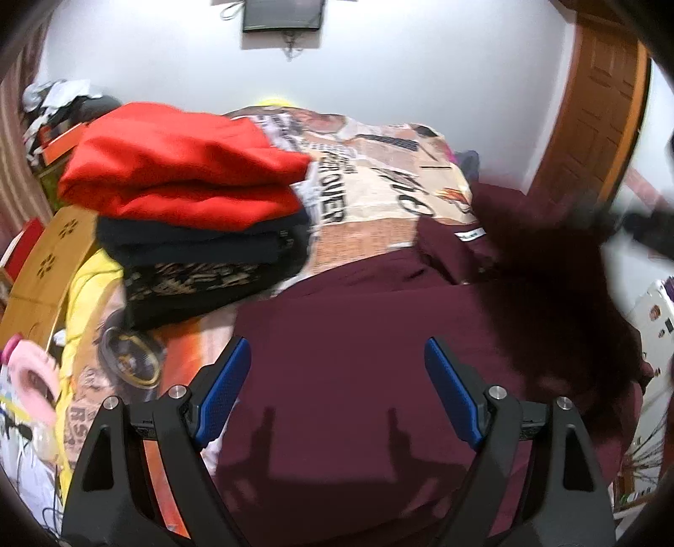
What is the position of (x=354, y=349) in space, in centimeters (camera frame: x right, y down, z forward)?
(1.5, 6.9, 22.3)

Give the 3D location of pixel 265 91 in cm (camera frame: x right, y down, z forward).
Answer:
(-38.1, -95.8, 109.7)

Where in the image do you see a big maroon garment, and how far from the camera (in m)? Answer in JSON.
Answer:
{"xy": [358, 328], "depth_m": 0.239}

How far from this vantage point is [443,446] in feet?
0.462

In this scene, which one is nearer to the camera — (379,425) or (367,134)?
(379,425)

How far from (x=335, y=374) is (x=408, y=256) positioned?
172mm

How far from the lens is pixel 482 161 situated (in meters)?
1.622

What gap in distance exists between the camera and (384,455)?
0.143 m

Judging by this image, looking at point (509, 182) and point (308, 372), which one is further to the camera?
point (509, 182)

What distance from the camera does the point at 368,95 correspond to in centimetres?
120.9

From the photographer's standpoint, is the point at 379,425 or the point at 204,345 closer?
the point at 379,425

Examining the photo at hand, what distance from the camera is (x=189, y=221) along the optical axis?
0.198 meters

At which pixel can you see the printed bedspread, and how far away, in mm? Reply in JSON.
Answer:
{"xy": [379, 185], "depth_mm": 419}

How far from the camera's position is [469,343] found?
21.5 centimetres

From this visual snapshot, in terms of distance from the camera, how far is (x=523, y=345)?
0.654 feet

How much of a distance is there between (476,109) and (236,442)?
6.419 ft

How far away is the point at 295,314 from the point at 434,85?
5.257ft

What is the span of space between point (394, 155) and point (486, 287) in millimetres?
533

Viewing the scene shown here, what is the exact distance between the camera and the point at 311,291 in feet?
0.956
